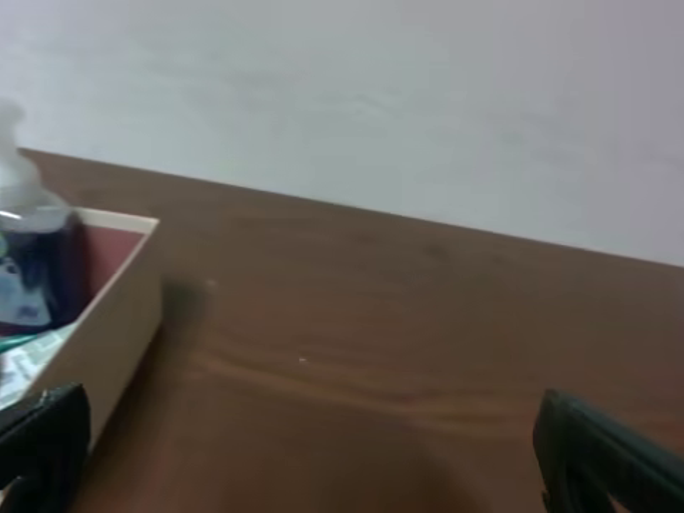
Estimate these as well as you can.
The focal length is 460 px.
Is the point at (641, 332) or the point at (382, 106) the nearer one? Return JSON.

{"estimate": "point at (641, 332)"}

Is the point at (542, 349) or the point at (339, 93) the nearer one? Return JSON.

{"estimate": "point at (542, 349)"}

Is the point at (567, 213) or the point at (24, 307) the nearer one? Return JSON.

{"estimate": "point at (24, 307)"}

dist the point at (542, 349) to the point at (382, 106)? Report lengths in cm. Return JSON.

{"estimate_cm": 31.3}

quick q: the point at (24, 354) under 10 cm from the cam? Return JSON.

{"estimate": false}

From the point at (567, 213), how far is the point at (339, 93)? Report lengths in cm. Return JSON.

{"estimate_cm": 31.4}

